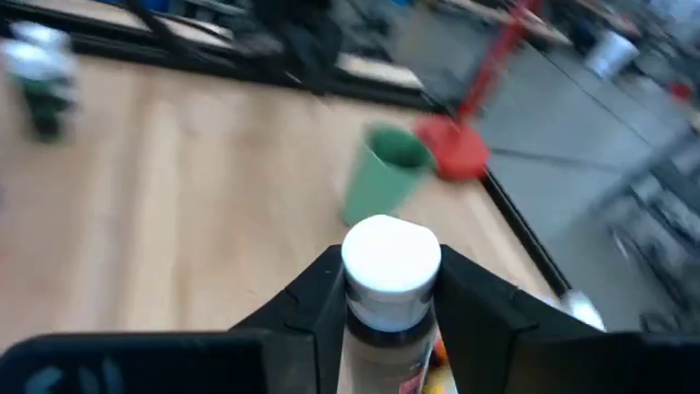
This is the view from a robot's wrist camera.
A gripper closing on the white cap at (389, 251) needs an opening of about 0.023 metres.
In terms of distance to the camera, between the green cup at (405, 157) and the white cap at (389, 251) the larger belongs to the green cup.
